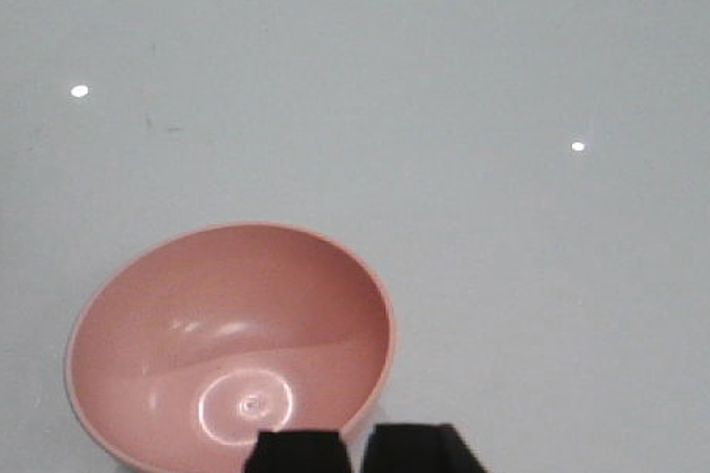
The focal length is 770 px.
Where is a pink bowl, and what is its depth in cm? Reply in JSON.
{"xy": [234, 332], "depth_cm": 37.2}
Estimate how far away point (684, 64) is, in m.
0.549
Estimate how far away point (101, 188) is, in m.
0.481
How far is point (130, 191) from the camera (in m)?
0.479
